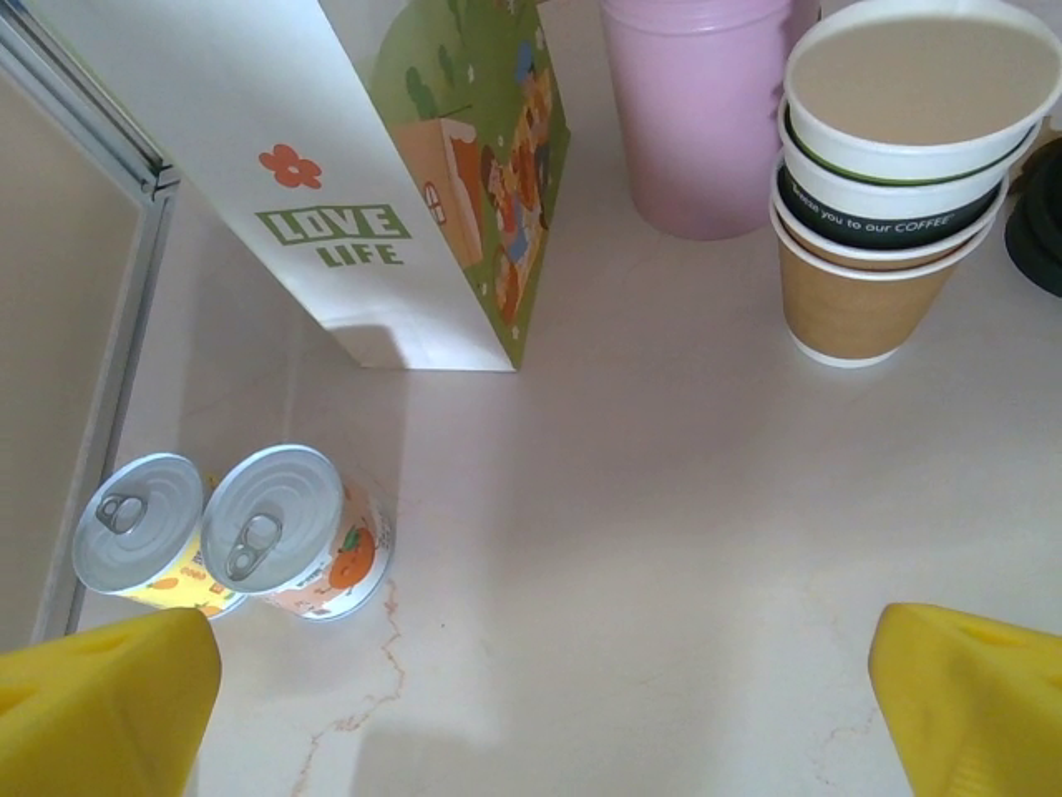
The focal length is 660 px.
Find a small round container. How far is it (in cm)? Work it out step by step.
Position in the image: (138, 555)
Edge pixels: (76, 573), (198, 530)
Span in the image = √((198 − 76)² + (573 − 530)²) = 129 px
Real span ≈ 6.6 cm
Depth = focal length × real span ÷ span in the image = 660 × 6.6 ÷ 129 = 33.8 cm
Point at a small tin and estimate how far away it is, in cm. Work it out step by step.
Position in the image: (296, 538)
Edge pixels: (213, 495), (387, 565)
Span in the image = √((387 − 213)² + (565 − 495)²) = 188 px
Real span ≈ 9.4 cm
Depth = focal length × real span ÷ span in the image = 660 × 9.4 ÷ 188 = 33.0 cm
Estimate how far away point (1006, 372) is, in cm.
31.9
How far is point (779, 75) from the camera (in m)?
0.316
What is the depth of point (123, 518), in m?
0.333
